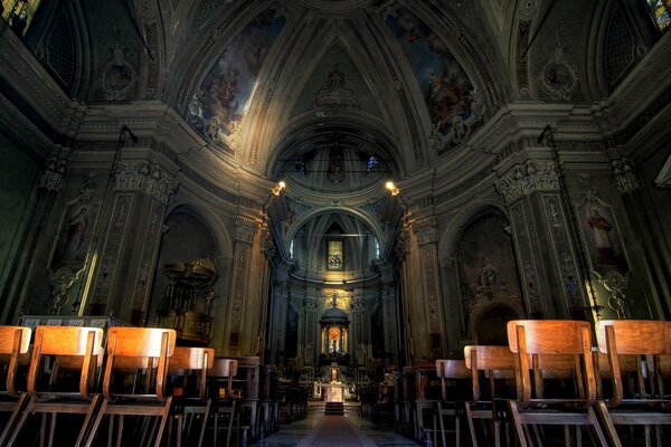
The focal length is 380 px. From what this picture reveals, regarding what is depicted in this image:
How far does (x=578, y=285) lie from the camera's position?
7375 millimetres

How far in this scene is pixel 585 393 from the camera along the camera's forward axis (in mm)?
2504

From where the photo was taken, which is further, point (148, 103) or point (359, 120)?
point (359, 120)

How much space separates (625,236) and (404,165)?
21.6 ft

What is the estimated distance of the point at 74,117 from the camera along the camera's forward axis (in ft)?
28.7

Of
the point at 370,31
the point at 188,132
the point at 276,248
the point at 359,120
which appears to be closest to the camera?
the point at 188,132

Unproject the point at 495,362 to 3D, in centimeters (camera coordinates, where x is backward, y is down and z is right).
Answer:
(-358, 132, 153)

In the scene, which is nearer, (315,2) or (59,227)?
(59,227)

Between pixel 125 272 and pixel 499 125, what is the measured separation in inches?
360

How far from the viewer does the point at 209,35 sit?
995cm

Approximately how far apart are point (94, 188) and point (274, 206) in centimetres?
785

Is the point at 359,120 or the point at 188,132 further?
the point at 359,120

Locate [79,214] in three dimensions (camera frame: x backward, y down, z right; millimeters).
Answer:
(-8141, -205, -5518)

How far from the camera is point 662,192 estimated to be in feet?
23.9

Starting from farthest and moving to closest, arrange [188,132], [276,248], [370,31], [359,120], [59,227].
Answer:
[276,248], [359,120], [370,31], [188,132], [59,227]

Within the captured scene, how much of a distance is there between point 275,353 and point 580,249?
14776mm

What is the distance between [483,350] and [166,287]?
26.3 ft

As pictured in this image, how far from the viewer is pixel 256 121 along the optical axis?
12.4 m

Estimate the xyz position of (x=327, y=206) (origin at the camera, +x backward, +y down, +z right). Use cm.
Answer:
(-2066, -95, -46)

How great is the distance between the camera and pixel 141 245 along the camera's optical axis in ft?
26.8

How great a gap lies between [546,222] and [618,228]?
4.78 feet

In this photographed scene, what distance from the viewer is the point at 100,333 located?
8.84 feet

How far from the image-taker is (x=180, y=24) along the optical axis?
926 centimetres
